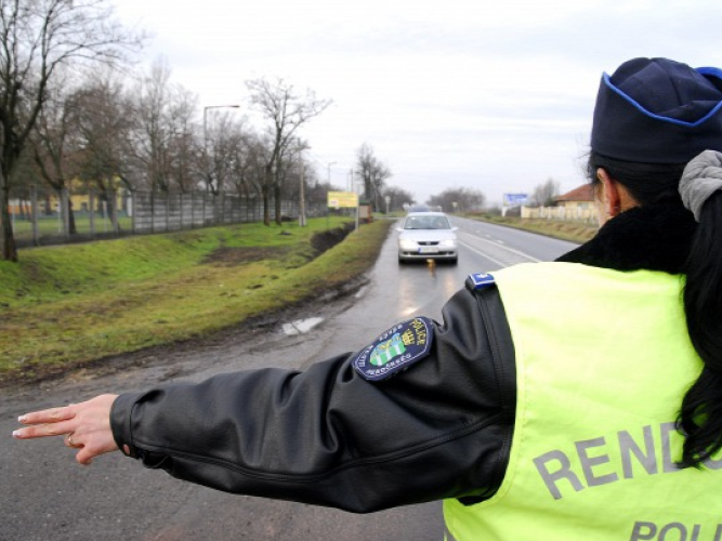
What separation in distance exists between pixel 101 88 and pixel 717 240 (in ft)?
88.6

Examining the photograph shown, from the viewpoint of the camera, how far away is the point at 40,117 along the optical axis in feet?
73.5

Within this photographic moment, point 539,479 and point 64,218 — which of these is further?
point 64,218

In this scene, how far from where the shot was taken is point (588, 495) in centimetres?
106

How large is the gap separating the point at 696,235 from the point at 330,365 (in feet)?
2.53

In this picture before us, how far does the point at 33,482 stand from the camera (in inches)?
141

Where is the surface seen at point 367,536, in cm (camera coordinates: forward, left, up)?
(310, -4, -143)

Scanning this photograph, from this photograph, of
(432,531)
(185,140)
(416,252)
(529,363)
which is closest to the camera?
(529,363)

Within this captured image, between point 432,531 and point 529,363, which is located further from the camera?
point 432,531

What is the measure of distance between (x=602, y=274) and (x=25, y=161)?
3048 centimetres

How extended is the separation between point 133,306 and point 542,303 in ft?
37.5

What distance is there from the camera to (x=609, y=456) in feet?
3.46

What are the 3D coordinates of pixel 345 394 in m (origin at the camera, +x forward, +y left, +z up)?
(1.14, 0.03, -0.24)

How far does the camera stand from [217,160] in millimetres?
47753

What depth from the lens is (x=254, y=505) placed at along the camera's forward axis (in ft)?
11.1

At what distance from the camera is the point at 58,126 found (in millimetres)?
27763

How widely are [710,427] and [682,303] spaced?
0.75 feet

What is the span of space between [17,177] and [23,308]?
61.9ft

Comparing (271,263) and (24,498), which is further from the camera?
(271,263)

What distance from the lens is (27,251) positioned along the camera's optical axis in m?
17.0

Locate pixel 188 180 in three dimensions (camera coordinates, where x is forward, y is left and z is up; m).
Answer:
(47.21, 14.05, 7.38)

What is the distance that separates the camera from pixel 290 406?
1171 mm

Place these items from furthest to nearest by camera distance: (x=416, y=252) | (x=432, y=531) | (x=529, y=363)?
(x=416, y=252), (x=432, y=531), (x=529, y=363)
